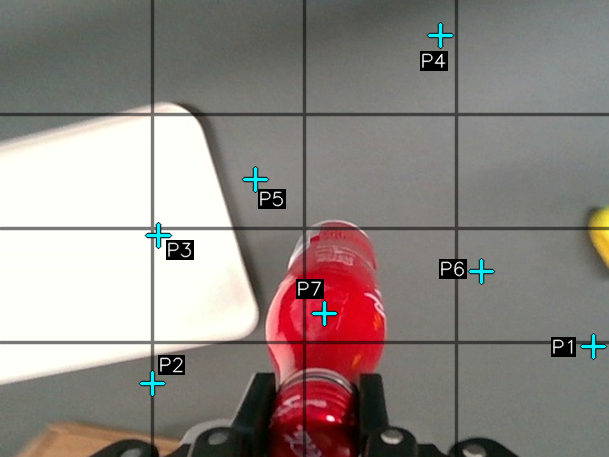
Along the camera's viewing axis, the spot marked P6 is 51.3 cm out.
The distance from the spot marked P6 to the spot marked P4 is 25.0 cm.
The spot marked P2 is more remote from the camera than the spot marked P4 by 13.9 cm.
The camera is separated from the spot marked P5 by 50.9 cm.
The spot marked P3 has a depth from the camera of 53.4 cm.
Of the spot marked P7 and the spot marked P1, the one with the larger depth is the spot marked P1.
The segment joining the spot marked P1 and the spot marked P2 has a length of 52.8 cm.
